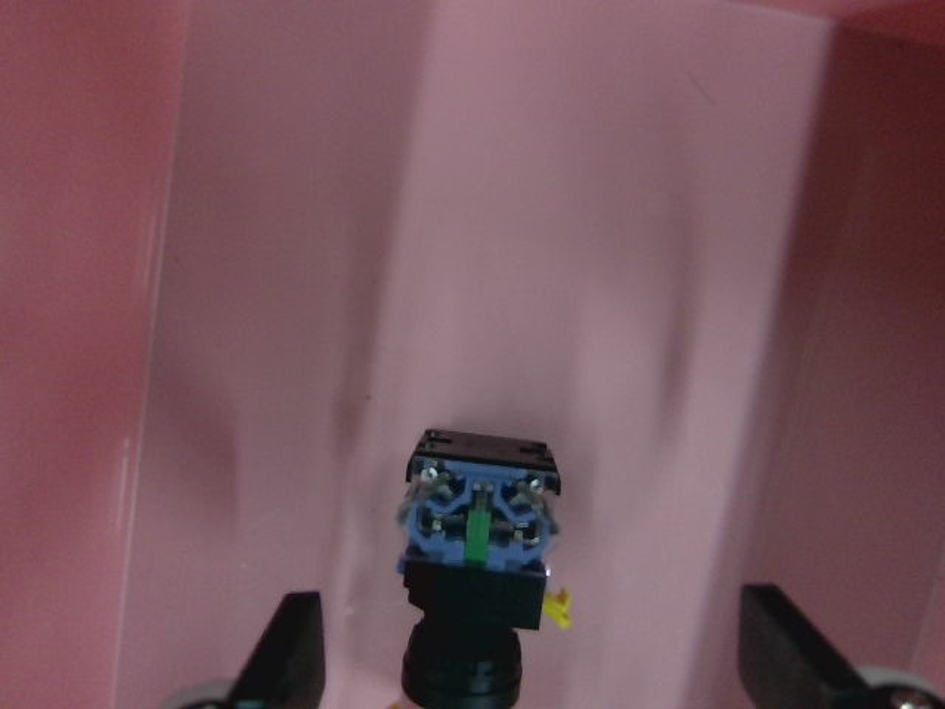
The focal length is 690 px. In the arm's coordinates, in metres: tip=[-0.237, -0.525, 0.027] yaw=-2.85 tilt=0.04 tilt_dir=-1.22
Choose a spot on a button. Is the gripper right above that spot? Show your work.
Button: pixel (477, 539)
Where the gripper would land: (526, 603)
Offset right in the picture ≈ -0.011 m
Offset up in the picture ≈ 0.018 m
Picture right, in the arm's axes = (cos(yaw), sin(yaw)) = (cos(-2.85), sin(-2.85)) = (-0.958, -0.287)
Picture up, in the arm's axes = (-sin(yaw), cos(yaw)) = (0.287, -0.958)
Move = offset right × picture right + offset up × picture up = -0.011 × (-0.958, -0.287) + 0.018 × (0.287, -0.958) = (0.016, -0.014) m
New position = tip + move = (-0.237, -0.525) + (0.016, -0.014) = (-0.221, -0.539) m
Length of the move = √(0.016² + (-0.014)²) = 0.021 m
Lined up (within 0.02 m)? 0.021 ≥ 0.02, so no
